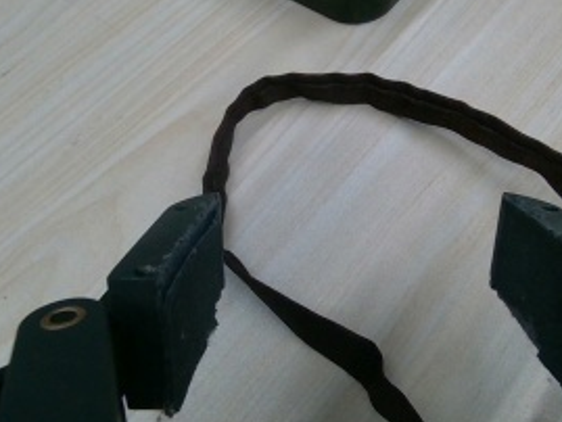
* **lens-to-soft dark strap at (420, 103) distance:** 16.6 centimetres
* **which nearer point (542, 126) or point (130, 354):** point (130, 354)
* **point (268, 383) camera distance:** 13.9 centimetres
